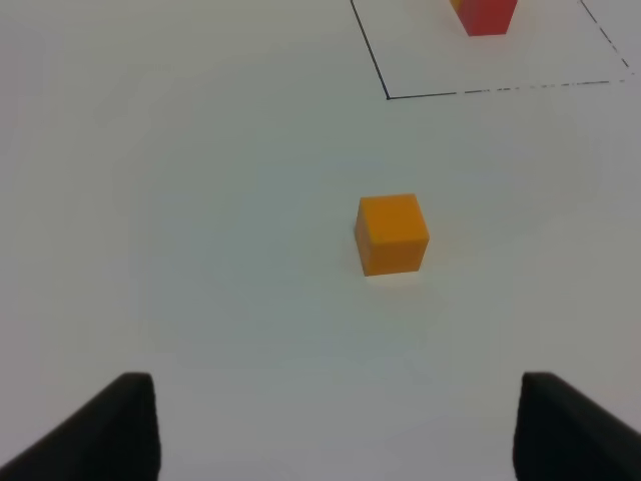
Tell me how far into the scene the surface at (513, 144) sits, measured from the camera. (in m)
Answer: around 0.52 metres
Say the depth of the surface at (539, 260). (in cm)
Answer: around 44 centimetres
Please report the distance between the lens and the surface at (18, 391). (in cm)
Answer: around 35 centimetres
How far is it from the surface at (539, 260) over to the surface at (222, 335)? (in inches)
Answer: around 9 inches
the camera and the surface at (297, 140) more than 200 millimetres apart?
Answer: yes
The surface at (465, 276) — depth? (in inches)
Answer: around 17 inches
